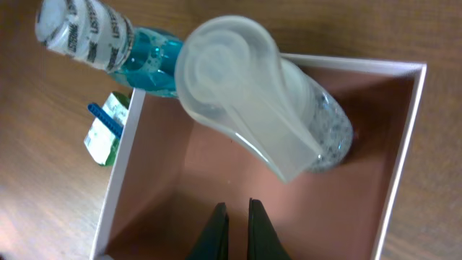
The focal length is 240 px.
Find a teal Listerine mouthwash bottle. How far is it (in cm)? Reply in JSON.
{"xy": [84, 31], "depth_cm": 10.4}
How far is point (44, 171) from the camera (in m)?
0.418
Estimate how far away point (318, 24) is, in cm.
22.7
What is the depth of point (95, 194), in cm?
34.7
